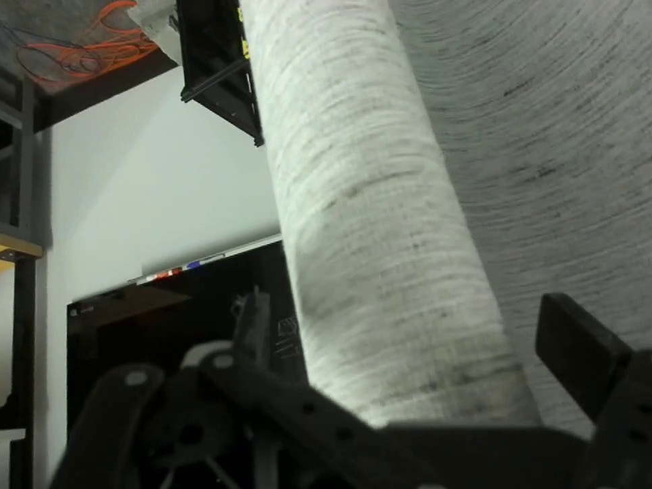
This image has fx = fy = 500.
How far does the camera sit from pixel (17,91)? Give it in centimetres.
230.6 cm, roughly.
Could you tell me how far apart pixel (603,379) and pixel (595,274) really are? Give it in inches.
About 5.3 in apart.
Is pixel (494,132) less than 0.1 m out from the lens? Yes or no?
no
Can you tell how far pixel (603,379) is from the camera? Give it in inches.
Depth: 5.1 in.
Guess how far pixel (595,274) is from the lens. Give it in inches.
Looks like 9.7 in.
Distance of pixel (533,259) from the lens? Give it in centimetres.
27.1 cm, roughly.
